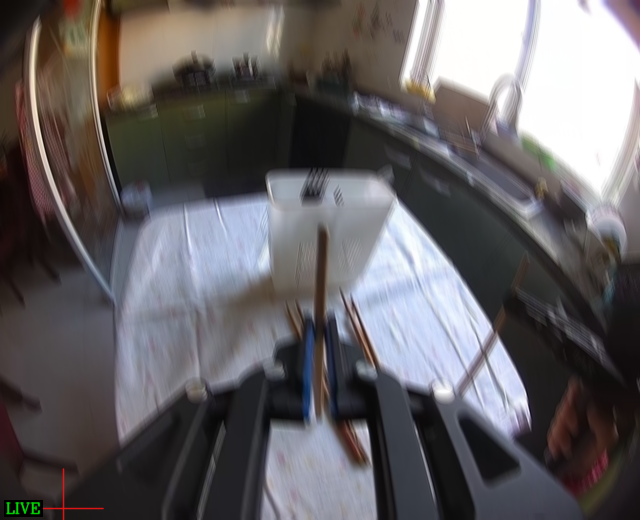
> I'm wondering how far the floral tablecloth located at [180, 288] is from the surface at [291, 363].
313 millimeters
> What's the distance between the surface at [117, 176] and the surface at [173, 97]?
699 millimeters
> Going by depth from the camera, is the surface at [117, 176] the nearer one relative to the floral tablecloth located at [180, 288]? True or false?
false
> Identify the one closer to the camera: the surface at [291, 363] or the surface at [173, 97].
the surface at [291, 363]
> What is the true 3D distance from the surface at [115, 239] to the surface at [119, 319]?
1404 millimeters
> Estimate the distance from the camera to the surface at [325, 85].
1536 millimeters
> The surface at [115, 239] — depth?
1201 millimeters
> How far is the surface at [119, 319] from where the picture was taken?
270 millimeters
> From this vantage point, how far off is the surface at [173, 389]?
229 millimeters
